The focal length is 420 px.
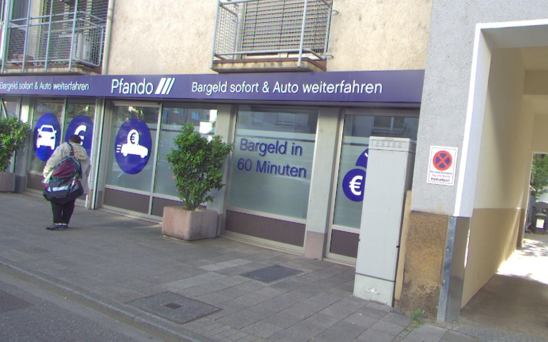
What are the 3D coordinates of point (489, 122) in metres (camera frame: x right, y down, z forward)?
(2.80, -0.62, 5.23)

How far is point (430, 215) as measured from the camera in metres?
4.45

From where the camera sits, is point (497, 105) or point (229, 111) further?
point (229, 111)

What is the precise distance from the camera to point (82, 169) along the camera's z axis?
25.5 ft

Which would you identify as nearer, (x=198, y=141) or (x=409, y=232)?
(x=409, y=232)

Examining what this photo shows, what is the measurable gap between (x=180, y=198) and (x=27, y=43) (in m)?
7.24

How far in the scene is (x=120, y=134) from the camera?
398 inches

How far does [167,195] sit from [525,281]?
718 centimetres

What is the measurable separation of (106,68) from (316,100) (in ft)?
19.5

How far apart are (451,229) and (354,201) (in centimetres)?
240

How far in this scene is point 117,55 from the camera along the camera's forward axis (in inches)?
402

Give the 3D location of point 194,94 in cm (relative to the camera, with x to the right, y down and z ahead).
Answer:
(-141, -133, 803)

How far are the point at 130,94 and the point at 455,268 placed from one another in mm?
7212

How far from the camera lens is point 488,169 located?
5.56 m

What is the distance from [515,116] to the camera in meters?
7.69

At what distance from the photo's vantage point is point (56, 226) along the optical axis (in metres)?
7.50

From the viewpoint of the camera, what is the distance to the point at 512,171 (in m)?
8.38

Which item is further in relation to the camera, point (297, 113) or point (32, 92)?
point (32, 92)

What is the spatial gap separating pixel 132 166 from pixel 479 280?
24.3 feet

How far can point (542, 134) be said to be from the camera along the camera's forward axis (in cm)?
1247

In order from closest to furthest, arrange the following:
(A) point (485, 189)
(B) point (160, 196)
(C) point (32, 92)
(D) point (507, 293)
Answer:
(A) point (485, 189), (D) point (507, 293), (B) point (160, 196), (C) point (32, 92)

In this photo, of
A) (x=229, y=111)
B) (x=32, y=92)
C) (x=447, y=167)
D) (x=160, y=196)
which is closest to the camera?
(x=447, y=167)

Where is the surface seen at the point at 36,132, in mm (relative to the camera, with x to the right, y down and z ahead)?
(-6127, -938, 12090)
